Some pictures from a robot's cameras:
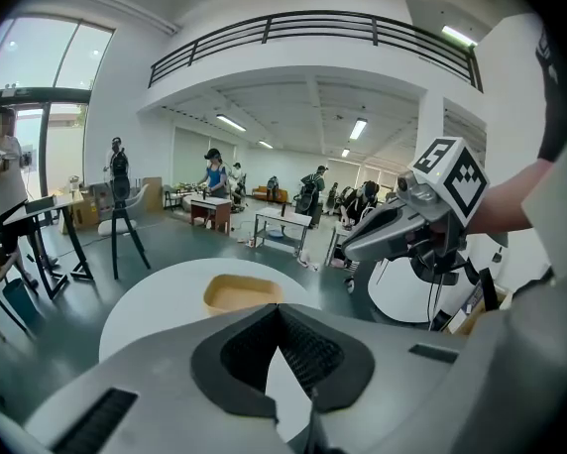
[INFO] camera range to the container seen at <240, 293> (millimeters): 349
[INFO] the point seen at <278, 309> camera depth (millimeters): 97
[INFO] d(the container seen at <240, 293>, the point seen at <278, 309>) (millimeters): 294
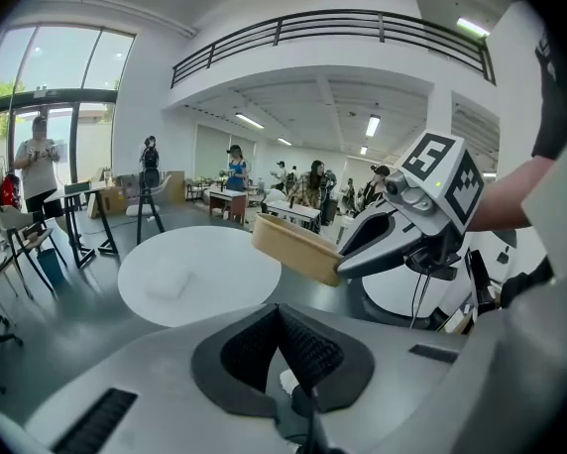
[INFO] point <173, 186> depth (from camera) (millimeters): 3772
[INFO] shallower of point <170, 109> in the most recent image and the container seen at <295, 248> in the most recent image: container seen at <295, 248> in the most recent image
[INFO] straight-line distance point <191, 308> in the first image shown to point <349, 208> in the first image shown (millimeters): 2232
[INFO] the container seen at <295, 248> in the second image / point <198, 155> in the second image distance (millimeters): 5550
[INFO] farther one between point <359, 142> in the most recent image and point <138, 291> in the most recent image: point <359, 142> in the most recent image
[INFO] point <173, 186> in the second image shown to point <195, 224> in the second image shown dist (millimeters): 2635
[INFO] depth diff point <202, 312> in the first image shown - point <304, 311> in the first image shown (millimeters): 185
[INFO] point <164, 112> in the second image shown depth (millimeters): 2725
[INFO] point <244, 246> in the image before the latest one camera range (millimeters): 2064
